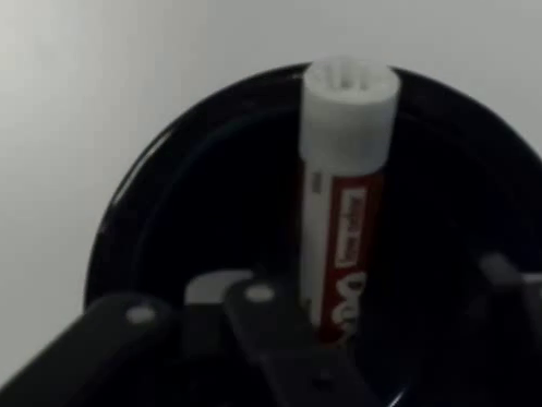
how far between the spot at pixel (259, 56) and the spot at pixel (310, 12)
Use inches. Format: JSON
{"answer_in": 0.9}
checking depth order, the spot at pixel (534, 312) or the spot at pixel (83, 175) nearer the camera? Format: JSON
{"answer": "spot at pixel (534, 312)"}
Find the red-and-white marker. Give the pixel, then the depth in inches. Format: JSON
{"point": [345, 211], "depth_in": 6.9}
